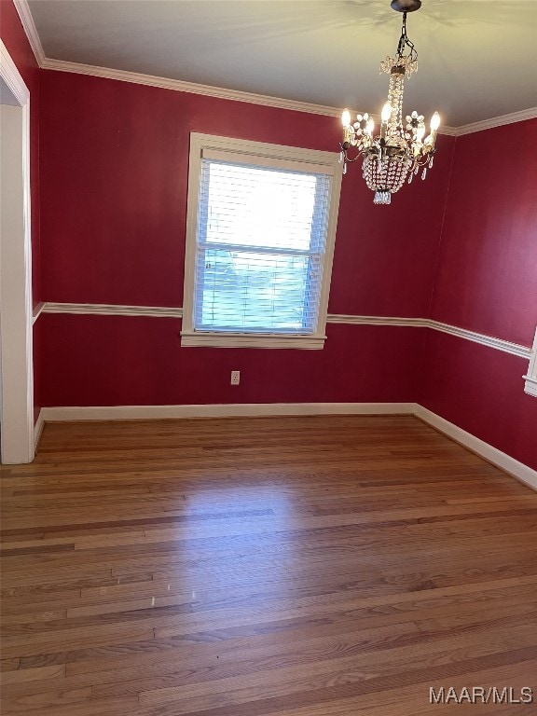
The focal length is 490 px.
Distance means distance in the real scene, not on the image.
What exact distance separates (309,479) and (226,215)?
2.04 metres

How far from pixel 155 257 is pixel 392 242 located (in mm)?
1980

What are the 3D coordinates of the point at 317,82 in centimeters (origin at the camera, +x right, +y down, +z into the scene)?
(32, -178, 318)

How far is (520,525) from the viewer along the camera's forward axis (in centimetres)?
286

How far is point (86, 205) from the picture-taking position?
11.4 feet

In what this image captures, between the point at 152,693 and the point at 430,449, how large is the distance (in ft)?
9.21

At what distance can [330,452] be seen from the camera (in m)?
3.64

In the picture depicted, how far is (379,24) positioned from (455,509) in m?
2.64

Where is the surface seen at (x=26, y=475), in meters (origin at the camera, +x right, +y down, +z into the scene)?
(-1.44, 0.70, 2.93)

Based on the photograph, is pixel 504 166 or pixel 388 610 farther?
pixel 504 166

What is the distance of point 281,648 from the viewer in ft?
6.08

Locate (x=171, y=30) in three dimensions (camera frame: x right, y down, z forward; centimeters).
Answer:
(-50, -169, 254)

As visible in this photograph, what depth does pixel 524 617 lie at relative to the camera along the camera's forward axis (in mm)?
2109

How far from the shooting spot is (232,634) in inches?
74.7

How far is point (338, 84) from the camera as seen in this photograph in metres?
3.18

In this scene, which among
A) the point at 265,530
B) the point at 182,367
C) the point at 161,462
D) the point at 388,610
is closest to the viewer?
the point at 388,610

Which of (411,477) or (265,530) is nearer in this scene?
(265,530)

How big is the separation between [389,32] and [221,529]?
2.61m

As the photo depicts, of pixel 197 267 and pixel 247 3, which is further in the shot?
pixel 197 267

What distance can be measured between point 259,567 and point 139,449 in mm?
1446

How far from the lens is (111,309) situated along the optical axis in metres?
3.70

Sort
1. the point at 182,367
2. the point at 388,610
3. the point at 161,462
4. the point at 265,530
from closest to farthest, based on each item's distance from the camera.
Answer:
1. the point at 388,610
2. the point at 265,530
3. the point at 161,462
4. the point at 182,367

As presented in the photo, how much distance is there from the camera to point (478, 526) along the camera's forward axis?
281 centimetres
